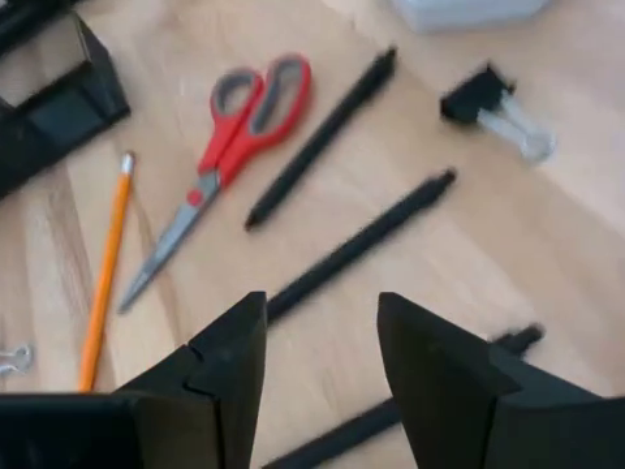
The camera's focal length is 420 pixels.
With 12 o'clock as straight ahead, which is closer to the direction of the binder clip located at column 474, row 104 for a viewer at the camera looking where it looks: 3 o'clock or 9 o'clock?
3 o'clock
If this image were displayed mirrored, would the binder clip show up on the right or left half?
left
